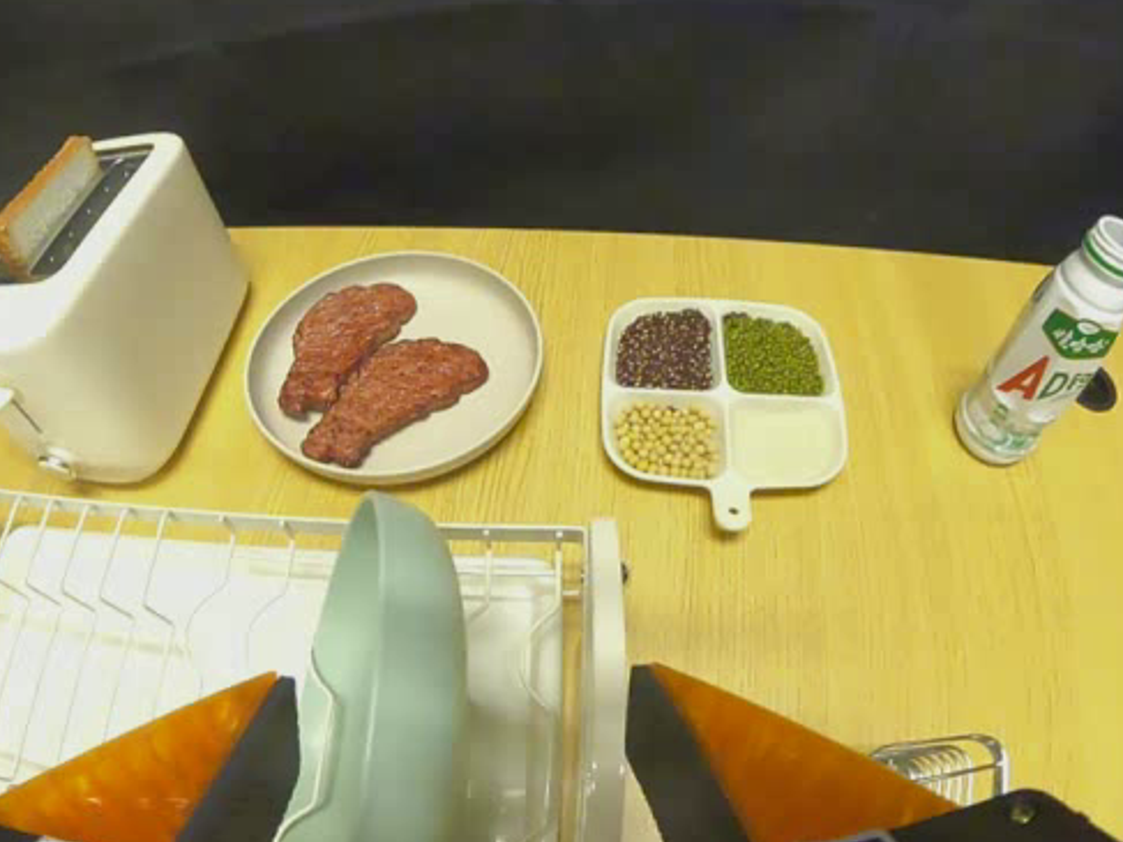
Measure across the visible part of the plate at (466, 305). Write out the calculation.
True span ~ 20.2 cm
Edge pixels: (245, 369), (540, 369)
Span in pixels = 540 - 245 = 295 px
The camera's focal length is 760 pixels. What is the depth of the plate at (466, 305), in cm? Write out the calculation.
Depth = focal length * true span / span in pixels = 760 * 20.2 / 295 = 52.0 cm
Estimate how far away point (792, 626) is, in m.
0.358
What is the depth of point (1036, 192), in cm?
57.4
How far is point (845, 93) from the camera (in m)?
0.540
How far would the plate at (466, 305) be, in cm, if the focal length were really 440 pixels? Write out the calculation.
Depth = focal length * true span / span in pixels = 440 * 20.2 / 295 = 30.1 cm
